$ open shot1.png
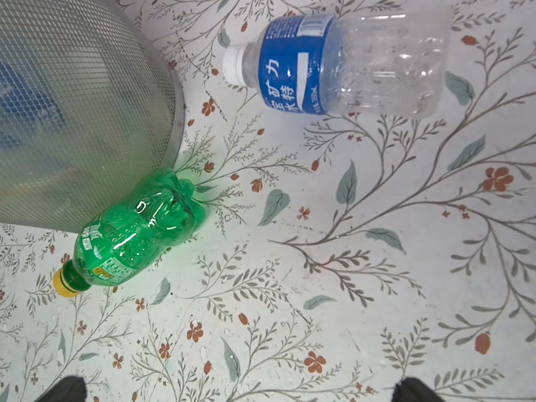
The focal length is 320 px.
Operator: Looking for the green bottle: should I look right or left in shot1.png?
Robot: left
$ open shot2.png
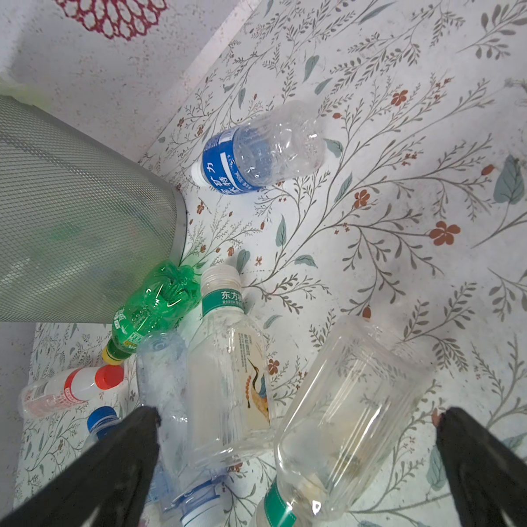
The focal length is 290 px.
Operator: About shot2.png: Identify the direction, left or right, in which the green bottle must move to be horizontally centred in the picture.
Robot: right
